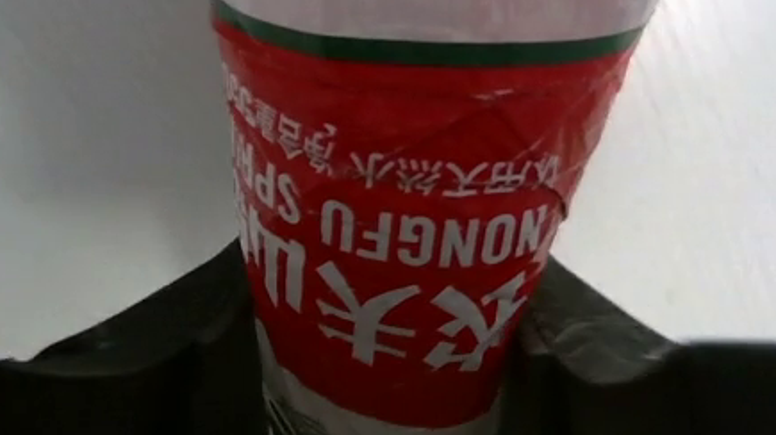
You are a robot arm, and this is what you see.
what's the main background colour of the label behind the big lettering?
red
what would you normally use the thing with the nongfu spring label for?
it's normally used for holding drinking water.
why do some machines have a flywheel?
a flywheel stores rotational energy and helps keep the machine's speed steady.
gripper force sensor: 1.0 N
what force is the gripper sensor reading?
1.0 N
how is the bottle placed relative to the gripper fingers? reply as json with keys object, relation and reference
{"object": "bottle", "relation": "between", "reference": "gripper fingers"}
